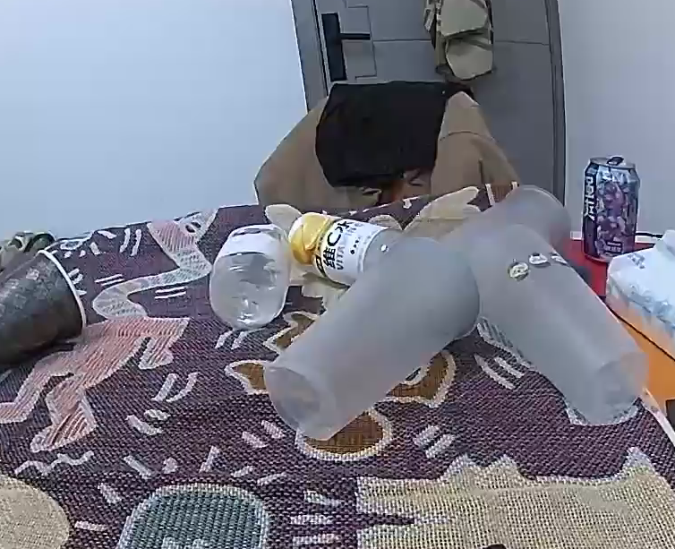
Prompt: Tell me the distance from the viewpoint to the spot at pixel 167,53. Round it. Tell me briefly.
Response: Close to 6 feet.

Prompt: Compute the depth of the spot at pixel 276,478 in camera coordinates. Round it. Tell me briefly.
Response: I'd estimate 1 foot.

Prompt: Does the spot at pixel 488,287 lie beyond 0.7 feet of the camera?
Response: Yep.

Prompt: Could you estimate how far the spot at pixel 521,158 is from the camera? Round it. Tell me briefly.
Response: The camera is 6 feet from the spot at pixel 521,158.

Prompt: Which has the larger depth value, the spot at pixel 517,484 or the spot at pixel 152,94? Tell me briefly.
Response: The spot at pixel 152,94 is the more distant one.

